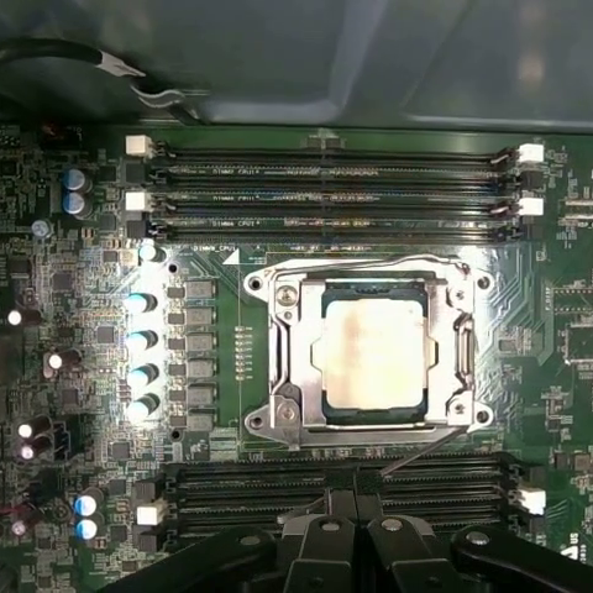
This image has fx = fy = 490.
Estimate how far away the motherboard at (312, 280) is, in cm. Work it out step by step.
Actual span ≈ 15.2 cm
Edge pixels: (312, 130), (312, 503)
Apparent span = 503 - 130 = 373 px
Distance = focal length × actual span / apparent span = 490 × 15.2 / 373 = 20.0 cm
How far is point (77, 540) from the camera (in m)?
0.196
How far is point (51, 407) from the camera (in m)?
0.193
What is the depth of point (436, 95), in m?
0.175
